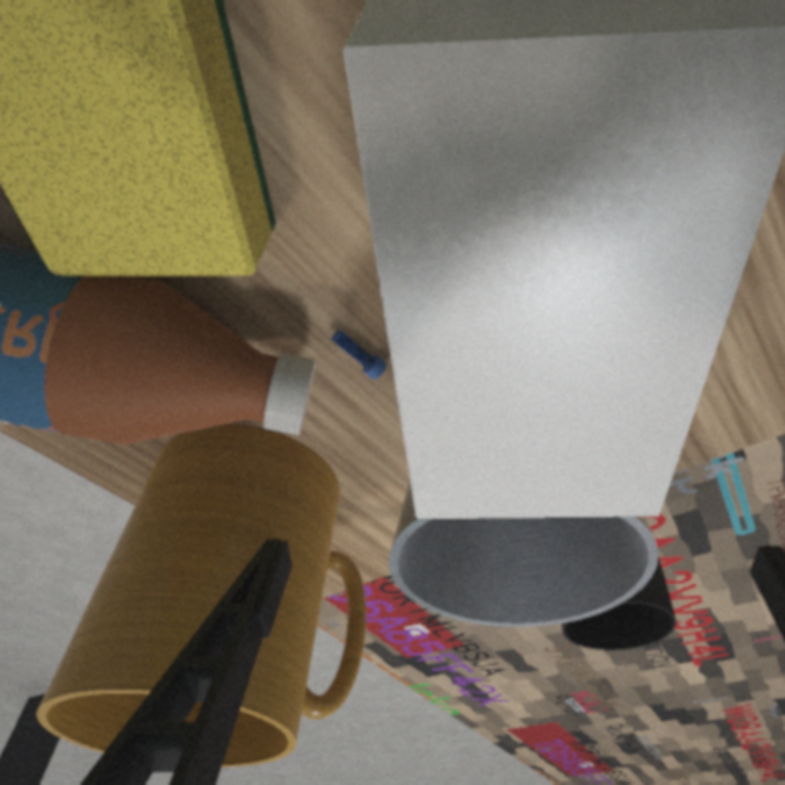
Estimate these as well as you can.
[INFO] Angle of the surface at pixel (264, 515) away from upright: 1°
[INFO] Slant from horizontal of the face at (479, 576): 81°
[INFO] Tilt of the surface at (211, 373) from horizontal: 55°
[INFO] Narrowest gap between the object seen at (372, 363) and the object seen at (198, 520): 6.5cm
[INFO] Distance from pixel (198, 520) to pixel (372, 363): 9.8cm
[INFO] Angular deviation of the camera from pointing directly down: 45°
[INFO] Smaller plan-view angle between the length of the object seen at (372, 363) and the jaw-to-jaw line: 52°
